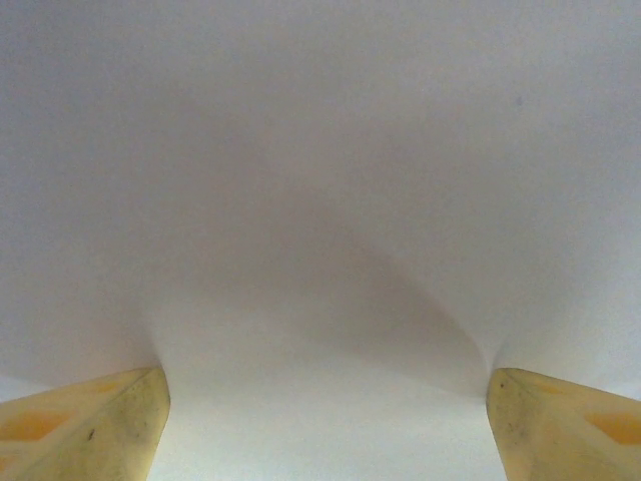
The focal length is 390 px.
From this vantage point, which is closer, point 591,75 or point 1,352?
point 591,75

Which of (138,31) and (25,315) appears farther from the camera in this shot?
(25,315)

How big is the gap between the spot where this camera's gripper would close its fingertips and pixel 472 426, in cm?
4.1

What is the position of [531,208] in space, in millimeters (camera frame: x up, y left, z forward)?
(6, -41, 76)

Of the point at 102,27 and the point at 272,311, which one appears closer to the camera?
the point at 102,27

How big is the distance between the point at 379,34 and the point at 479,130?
0.080ft

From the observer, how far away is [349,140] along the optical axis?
7.1 cm

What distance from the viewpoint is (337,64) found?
2.59 inches

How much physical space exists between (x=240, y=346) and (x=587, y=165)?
0.258ft

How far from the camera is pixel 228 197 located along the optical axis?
0.075m

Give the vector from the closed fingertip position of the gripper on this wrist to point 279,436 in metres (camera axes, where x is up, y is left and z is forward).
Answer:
(-0.019, 0.011, 0.003)

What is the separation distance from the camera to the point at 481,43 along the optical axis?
0.065 metres

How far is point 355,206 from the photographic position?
0.075m

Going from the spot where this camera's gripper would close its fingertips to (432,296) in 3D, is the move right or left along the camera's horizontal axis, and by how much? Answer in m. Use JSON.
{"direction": "right", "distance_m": 0.023}

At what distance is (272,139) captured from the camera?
7.1cm

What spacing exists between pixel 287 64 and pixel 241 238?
33 millimetres

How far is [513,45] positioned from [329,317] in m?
0.061

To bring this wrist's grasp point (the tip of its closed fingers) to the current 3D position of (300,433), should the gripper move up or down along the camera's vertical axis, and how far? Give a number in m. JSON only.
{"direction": "down", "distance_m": 0.019}

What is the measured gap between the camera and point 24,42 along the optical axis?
64mm

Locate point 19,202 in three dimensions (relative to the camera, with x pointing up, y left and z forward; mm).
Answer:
(7, 58, 75)

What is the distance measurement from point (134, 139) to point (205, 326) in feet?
0.134

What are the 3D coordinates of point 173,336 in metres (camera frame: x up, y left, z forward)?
(-0.021, 0.032, 0.087)

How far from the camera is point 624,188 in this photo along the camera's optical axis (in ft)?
0.244

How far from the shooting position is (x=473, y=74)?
0.218 ft
